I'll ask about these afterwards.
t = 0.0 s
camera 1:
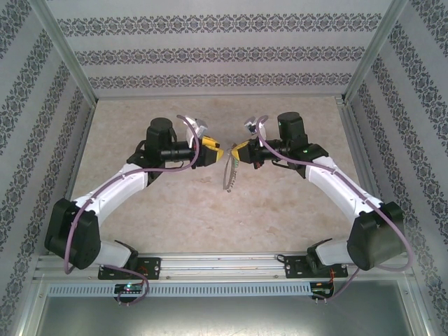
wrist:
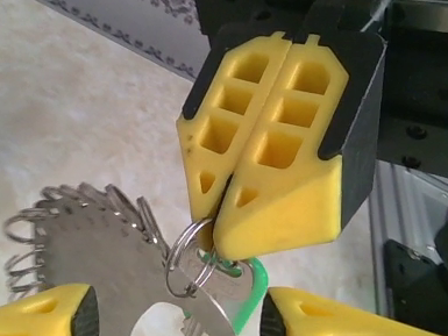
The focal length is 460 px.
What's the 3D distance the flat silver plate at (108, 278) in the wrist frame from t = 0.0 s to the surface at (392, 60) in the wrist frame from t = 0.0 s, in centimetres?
11.6
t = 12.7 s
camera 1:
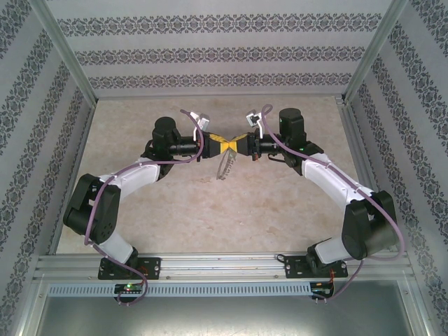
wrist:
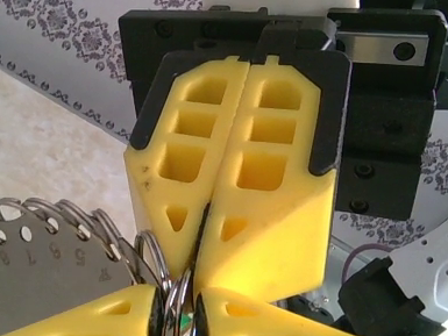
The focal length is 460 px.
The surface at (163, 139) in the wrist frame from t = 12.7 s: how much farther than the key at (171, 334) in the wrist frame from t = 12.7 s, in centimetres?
2.1
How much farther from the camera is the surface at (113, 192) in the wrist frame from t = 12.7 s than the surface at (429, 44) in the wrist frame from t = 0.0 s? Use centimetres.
39.0
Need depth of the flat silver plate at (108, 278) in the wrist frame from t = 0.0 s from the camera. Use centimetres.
14.2
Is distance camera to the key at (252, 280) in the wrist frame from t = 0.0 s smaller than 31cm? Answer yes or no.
yes
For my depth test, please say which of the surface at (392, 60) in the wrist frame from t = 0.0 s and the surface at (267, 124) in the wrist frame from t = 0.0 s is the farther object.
surface at (392, 60) in the wrist frame from t = 0.0 s
